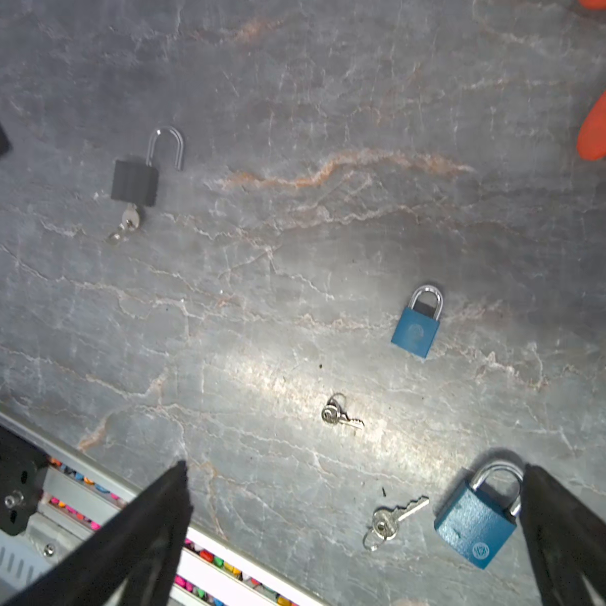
<question>Suppose the padlock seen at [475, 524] gets nudged to the right in the picture; would it end up more centred?</question>
<answer>no</answer>
<question>If you guide a person facing the camera toward the padlock by clock directions, with 12 straight ahead, is it closer to 3 o'clock or 9 o'clock?</question>
<answer>9 o'clock</answer>
